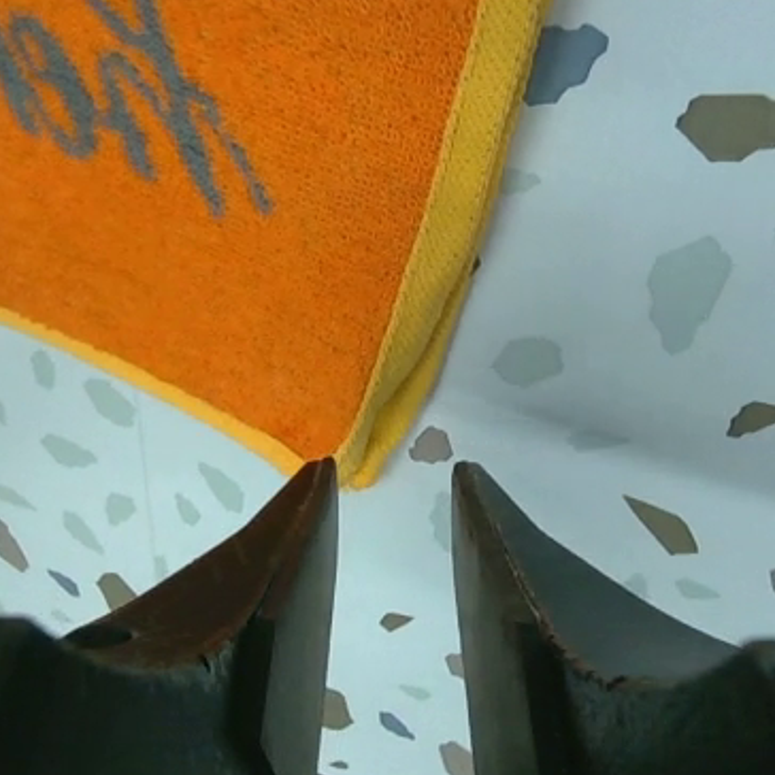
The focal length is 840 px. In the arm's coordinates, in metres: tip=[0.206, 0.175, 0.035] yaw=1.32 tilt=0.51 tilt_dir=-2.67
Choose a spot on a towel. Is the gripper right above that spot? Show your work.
Towel: pixel (173, 113)
Going straight down, the gripper lands at: (445, 401)
Error right in the image ≈ -0.052 m
Error up in the image ≈ 0.057 m
Image right, in the arm's axes = (cos(yaw), sin(yaw)) = (cos(1.32), sin(1.32)) = (0.248, 0.969)
Image up, in the arm's axes = (-sin(yaw), cos(yaw)) = (-0.969, 0.248)
Move = error right × image right + error up × image up = -0.052 × (0.248, 0.969) + 0.057 × (-0.969, 0.248) = (-0.068, -0.036) m
Goal = tip + move = (0.206, 0.175) + (-0.068, -0.036) = (0.138, 0.139) m
Length of the move = √((-0.068)² + (-0.036)²) = 0.077 m
Lined up (within 0.02 m)? 0.077 ≥ 0.02, so no
